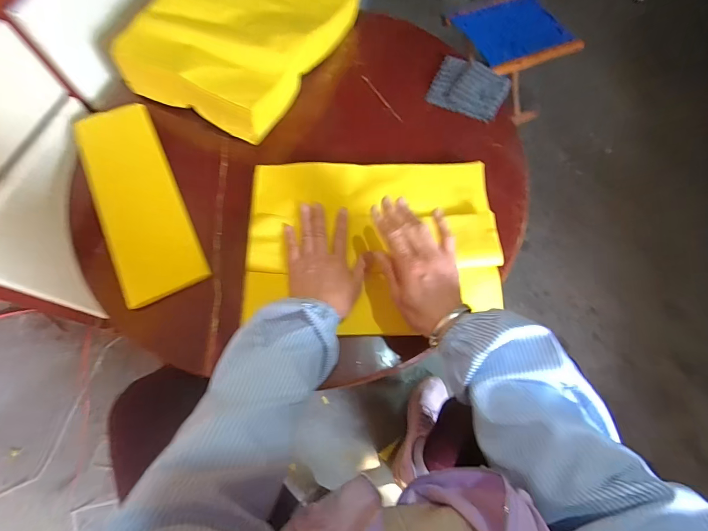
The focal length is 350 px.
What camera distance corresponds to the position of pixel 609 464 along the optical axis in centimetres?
27.9

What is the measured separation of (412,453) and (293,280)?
549 millimetres

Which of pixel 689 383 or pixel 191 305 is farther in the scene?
pixel 689 383

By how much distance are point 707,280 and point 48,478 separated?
2.09 metres

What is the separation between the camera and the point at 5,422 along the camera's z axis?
0.86 meters

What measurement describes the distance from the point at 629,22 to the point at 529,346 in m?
2.08

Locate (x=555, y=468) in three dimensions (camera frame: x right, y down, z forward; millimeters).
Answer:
(170, 171, 291)

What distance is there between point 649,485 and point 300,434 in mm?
758

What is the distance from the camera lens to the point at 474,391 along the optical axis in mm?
335

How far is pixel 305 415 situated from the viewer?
88.5 cm

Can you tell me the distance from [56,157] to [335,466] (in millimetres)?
865

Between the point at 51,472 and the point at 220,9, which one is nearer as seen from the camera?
the point at 220,9

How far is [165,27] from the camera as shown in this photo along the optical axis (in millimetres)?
550

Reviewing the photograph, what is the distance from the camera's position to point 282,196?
527mm

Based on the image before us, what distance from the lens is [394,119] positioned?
0.62 m

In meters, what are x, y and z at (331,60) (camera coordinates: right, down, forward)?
(-0.043, -0.391, 0.659)

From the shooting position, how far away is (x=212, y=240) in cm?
51.9

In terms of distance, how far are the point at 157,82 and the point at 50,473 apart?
0.94 metres

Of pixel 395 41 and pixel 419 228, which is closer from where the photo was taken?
pixel 419 228

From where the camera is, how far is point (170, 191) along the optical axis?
54.2 centimetres

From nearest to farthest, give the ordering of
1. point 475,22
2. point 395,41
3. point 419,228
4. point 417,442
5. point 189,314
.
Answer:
point 419,228, point 189,314, point 395,41, point 417,442, point 475,22

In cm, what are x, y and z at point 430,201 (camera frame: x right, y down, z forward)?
(11.9, -10.0, 54.0)

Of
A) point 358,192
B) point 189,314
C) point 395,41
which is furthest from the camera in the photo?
point 395,41
